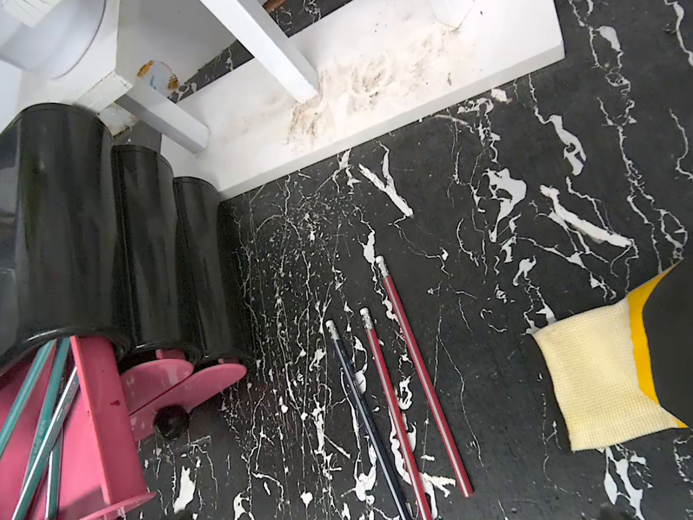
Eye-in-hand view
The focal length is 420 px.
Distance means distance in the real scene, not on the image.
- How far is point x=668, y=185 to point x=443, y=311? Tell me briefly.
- About 17.4 cm, straight-line.
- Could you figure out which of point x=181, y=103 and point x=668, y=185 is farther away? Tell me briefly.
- Looks like point x=181, y=103.
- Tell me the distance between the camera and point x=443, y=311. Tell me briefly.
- The depth is 32.7 cm.
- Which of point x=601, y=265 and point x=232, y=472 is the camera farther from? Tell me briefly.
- Point x=232, y=472 is further away.
